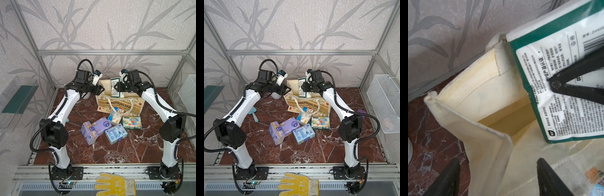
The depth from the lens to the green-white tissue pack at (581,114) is 14.6 cm.
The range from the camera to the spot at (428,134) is 34.7 cm.
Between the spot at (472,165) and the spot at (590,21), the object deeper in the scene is the spot at (472,165).
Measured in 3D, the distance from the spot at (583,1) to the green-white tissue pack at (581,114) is 10.1 cm.
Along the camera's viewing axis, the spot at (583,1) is 9.7 cm out.
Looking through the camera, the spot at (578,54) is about 11.7 cm away.
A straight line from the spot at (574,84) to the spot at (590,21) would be 5.4 cm long.
